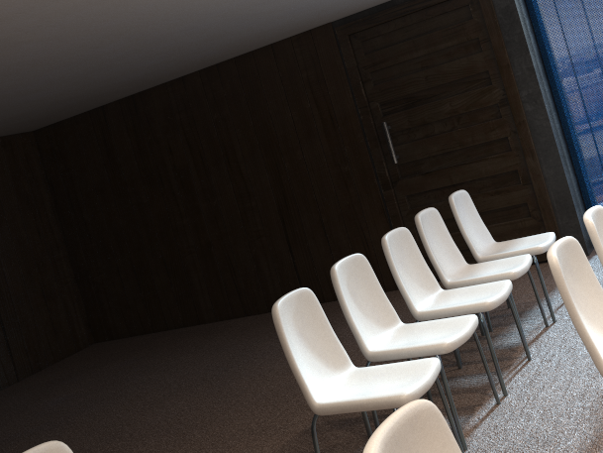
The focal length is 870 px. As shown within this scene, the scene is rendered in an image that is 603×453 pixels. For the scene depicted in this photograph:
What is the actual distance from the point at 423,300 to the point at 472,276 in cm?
57

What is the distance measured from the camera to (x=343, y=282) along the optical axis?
14.1 feet

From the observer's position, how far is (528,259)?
5.26 m

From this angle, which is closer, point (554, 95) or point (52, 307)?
point (554, 95)

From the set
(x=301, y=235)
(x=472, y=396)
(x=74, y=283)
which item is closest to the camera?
(x=472, y=396)

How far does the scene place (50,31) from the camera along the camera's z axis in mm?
4539

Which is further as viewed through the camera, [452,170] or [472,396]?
[452,170]

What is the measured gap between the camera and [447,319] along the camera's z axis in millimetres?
4364

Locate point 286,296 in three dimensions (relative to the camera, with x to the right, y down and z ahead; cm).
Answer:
(-7, 30, 379)

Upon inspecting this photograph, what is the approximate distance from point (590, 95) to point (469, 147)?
1.04 meters

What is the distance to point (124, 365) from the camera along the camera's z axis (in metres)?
8.07

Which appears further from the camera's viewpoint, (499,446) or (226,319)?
(226,319)

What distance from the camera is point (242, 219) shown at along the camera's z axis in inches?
334

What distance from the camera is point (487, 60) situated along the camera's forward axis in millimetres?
7059

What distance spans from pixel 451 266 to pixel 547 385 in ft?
3.75

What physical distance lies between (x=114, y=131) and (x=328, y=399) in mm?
5987

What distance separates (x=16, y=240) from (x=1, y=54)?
4619mm

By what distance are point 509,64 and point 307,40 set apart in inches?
72.3

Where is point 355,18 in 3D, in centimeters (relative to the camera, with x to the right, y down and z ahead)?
(48, -182, 749)

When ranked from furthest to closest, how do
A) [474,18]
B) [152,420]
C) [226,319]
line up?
1. [226,319]
2. [474,18]
3. [152,420]

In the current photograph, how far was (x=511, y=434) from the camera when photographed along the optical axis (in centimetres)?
401

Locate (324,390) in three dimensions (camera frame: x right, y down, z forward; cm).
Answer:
(9, 68, 375)

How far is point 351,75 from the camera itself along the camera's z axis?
300 inches
